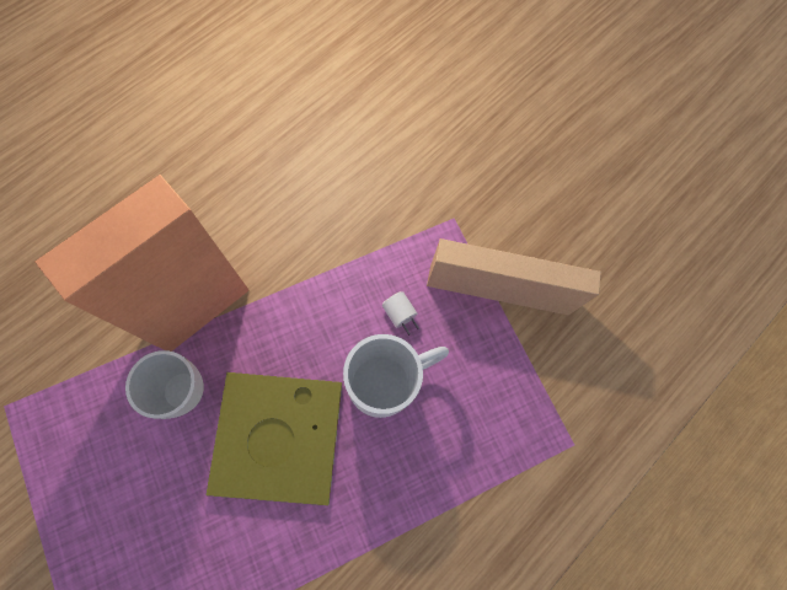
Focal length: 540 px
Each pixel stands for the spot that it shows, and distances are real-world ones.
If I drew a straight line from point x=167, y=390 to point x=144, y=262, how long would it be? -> 8.6 in
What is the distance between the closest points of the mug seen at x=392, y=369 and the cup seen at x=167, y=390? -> 6.0 in
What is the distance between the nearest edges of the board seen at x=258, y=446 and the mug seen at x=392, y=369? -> 0.3 in
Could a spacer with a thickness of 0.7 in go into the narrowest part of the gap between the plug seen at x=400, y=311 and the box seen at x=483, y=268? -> yep
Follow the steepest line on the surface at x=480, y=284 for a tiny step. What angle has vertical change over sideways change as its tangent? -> 90 deg
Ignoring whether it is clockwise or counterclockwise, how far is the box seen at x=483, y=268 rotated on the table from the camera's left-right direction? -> 11 deg
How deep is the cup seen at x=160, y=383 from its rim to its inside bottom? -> 2.6 in
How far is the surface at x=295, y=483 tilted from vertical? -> 90 deg
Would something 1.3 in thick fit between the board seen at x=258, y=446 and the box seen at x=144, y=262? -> yep
